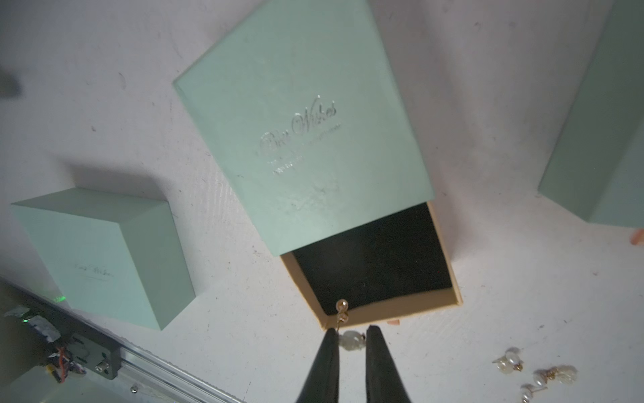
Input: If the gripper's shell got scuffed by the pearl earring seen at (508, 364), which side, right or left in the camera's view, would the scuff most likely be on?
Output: Right
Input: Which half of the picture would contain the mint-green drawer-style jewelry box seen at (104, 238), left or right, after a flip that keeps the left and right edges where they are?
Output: Left
